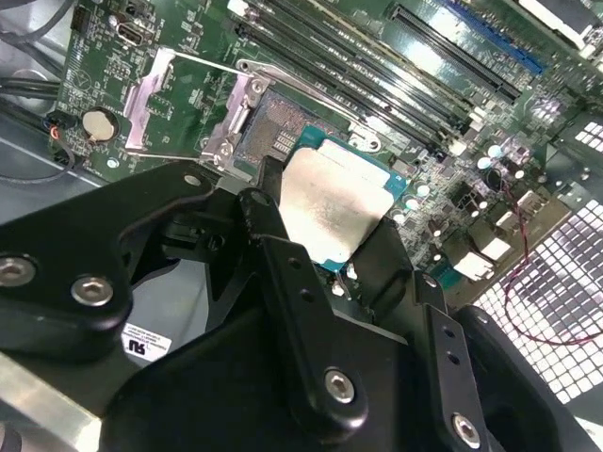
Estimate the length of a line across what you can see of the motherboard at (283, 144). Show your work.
Actual span ≈ 32.5 cm
Edge pixels: (68, 144), (562, 144)
Apparent span = 562 - 68 = 494 px
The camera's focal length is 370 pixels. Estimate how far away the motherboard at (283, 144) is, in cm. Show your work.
Depth = focal length × actual span / apparent span = 370 × 32.5 / 494 = 24.3 cm
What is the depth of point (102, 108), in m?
0.24
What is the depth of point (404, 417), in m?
0.07
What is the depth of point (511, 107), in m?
0.23
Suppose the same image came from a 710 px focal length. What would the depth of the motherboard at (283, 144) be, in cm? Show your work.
Depth = focal length × actual span / apparent span = 710 × 32.5 / 494 = 46.7 cm
